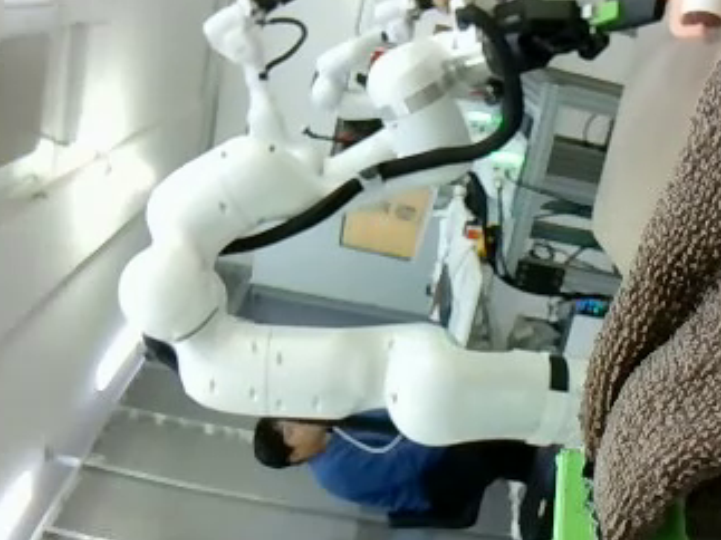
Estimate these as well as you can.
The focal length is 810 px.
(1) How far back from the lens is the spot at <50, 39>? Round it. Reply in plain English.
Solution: Depth: 10ft.
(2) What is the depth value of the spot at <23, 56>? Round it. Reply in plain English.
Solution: Roughly 10ft from the viewpoint.
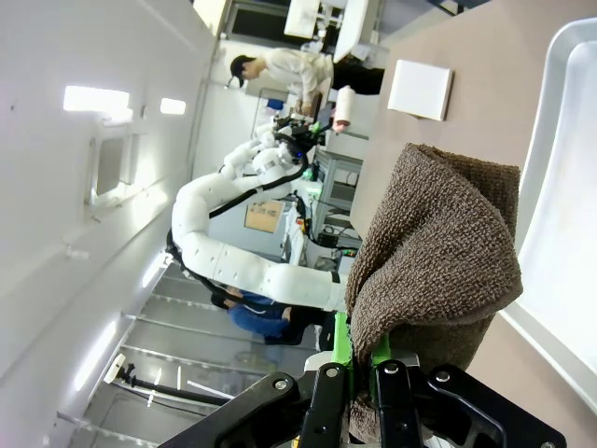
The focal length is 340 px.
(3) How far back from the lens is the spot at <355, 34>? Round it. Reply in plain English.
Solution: Depth: 5ft.
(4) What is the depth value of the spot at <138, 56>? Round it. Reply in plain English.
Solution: Roughly 9ft from the viewpoint.
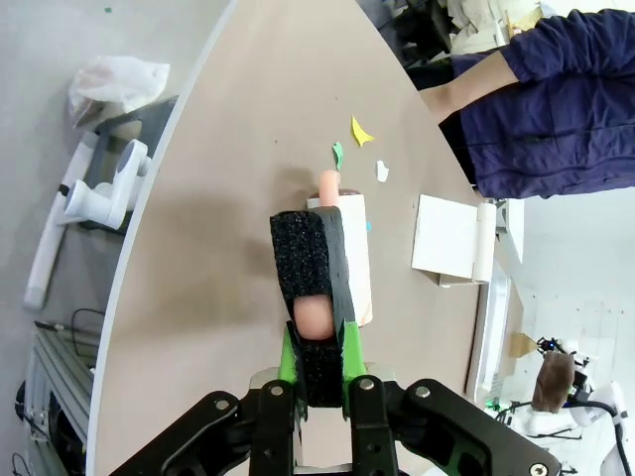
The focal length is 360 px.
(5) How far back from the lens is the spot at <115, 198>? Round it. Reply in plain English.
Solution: Depth: 1ft.
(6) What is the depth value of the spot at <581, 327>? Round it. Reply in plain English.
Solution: Roughly 10ft from the viewpoint.
